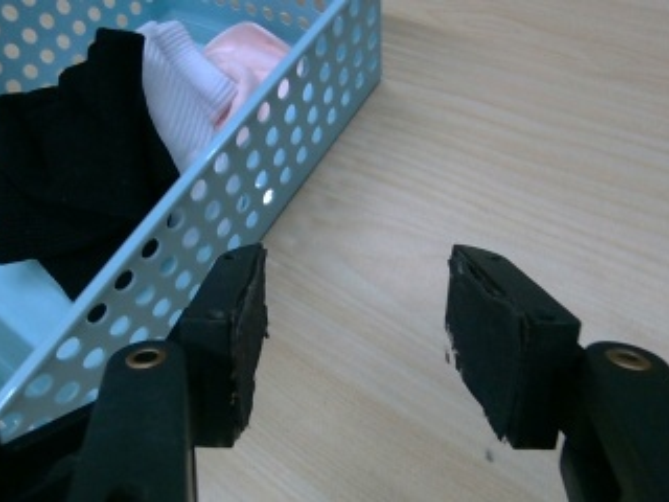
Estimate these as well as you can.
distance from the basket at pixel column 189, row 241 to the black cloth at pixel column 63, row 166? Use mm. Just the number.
127
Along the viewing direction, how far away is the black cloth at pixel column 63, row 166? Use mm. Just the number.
257
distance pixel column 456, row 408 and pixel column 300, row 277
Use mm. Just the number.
96
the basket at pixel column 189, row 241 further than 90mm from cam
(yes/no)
Yes
